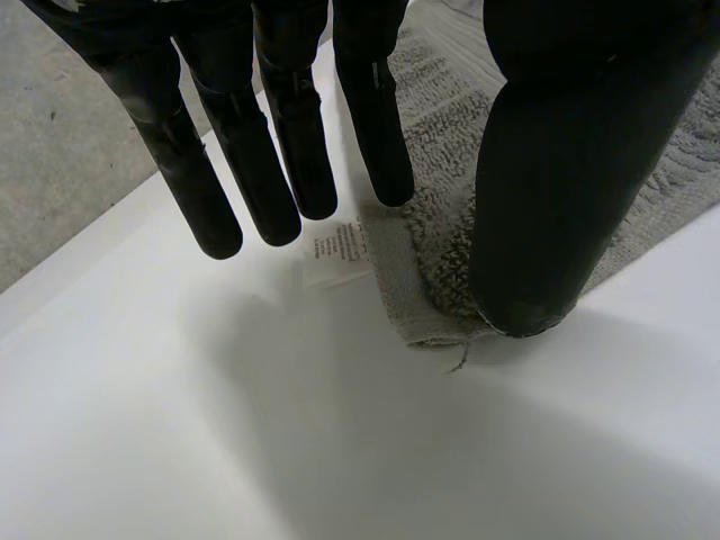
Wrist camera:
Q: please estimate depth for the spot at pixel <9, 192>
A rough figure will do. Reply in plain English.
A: It's 430 millimeters away.
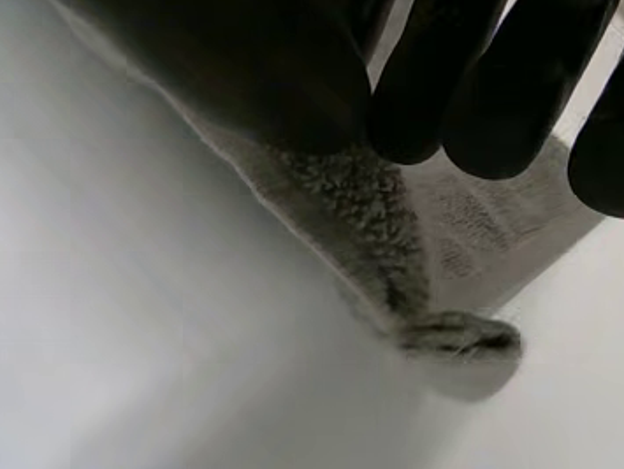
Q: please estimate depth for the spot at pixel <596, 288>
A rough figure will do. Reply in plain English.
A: It's 403 millimeters away.
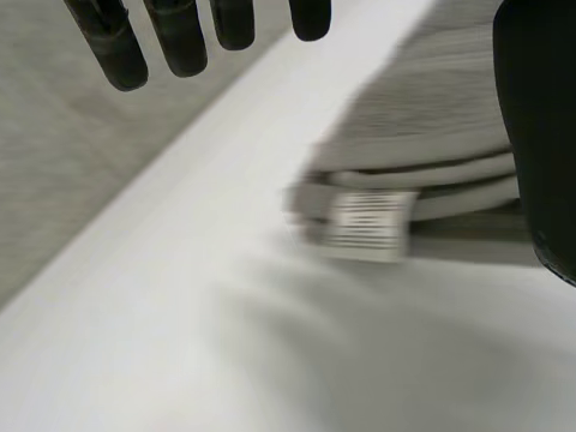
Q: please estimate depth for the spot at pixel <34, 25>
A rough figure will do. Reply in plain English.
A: It's 565 millimeters away.
